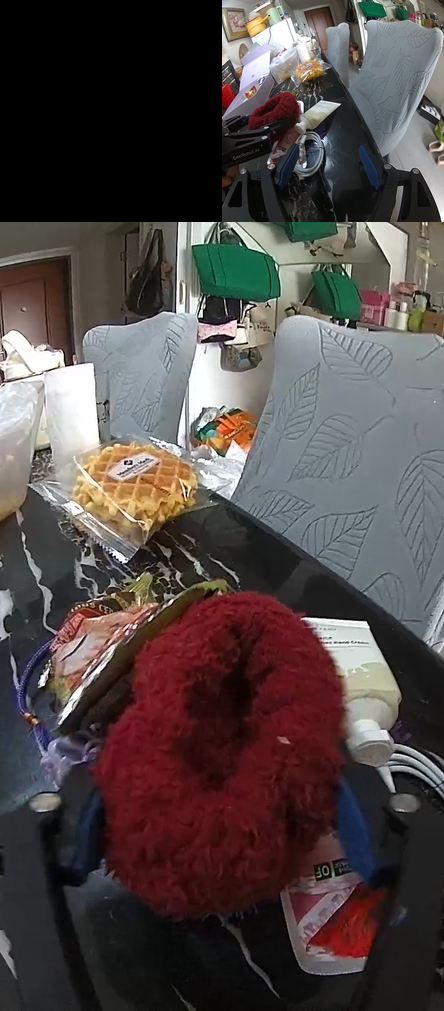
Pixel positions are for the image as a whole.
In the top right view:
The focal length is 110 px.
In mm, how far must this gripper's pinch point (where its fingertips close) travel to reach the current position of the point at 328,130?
57

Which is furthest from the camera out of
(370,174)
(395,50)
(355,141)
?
(395,50)

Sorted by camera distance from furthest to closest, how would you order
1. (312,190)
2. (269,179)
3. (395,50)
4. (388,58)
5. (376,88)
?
(376,88) > (388,58) > (395,50) > (312,190) > (269,179)

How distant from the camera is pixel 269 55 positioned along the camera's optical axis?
0.455 meters

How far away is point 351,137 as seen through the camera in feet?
0.540

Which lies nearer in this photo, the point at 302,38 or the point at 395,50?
the point at 395,50

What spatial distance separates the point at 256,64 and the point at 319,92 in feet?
1.588

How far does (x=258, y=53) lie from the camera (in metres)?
0.462

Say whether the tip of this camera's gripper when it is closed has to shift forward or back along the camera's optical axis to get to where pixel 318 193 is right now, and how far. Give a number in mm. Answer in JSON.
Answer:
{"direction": "back", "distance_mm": 19}

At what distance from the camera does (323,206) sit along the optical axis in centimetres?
9.3

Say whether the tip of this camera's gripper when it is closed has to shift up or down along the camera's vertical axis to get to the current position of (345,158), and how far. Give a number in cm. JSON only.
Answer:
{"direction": "down", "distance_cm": 2.5}

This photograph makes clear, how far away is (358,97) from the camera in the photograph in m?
0.575

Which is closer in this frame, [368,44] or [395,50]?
[395,50]

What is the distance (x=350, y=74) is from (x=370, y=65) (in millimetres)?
1496

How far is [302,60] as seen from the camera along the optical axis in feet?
1.322

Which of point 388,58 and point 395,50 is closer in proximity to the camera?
point 395,50

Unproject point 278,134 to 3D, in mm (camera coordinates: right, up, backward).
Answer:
(-90, -37, -152)

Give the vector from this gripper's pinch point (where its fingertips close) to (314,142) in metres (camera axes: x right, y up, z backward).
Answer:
(-0.027, -0.010, -0.041)

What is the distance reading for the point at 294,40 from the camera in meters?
0.910

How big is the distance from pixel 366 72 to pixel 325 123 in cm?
43.2

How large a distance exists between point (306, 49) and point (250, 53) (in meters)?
0.421

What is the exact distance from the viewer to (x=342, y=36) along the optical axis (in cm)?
52.7

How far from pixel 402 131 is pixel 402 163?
0.593 meters

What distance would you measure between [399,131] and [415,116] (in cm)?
96.3

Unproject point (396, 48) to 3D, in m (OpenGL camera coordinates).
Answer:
(0.249, 0.245, -0.301)

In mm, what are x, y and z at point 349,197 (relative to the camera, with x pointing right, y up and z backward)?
(22, -108, -98)

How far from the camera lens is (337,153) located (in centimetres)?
14.8
